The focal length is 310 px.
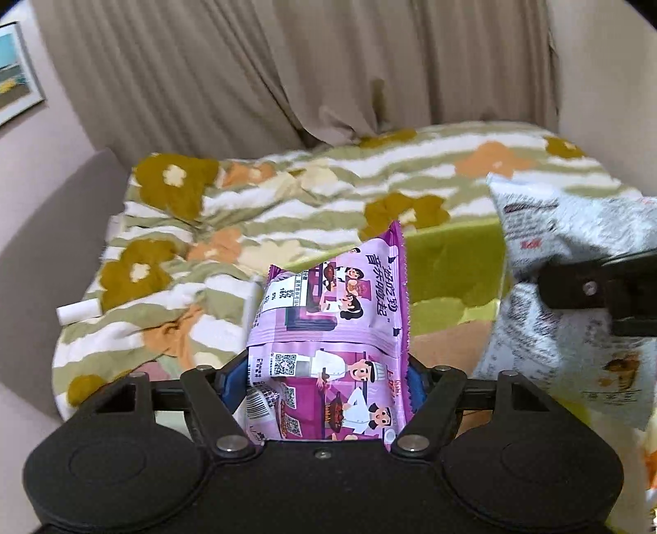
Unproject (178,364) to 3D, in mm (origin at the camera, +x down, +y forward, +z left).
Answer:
(165, 576, 306)

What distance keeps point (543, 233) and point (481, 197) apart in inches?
27.13

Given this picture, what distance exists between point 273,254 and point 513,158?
0.781 meters

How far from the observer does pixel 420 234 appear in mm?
249

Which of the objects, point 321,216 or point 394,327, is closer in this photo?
point 394,327

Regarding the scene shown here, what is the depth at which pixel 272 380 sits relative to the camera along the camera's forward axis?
10.9 cm

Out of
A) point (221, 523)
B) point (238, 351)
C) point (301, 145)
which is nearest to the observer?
point (221, 523)

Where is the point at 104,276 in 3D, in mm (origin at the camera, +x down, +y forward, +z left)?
(-26, 733, 647)

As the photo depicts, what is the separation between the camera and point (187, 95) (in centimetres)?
97.6

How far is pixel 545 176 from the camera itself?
691mm

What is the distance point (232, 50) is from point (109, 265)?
87.8 cm

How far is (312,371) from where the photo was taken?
10.7 cm

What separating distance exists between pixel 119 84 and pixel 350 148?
1.025 m

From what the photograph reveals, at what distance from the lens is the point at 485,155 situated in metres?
0.800

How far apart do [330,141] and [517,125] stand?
2.641ft

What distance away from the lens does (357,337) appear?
11.3 centimetres

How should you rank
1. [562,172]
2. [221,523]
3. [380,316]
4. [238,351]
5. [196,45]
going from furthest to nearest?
[196,45] > [562,172] > [238,351] > [380,316] > [221,523]

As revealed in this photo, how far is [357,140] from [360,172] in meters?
0.254

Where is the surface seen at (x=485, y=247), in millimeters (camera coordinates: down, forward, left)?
(-35, 250, -146)

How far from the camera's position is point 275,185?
2.957ft

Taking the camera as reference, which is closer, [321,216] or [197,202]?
[321,216]

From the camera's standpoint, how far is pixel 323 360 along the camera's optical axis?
10.8cm
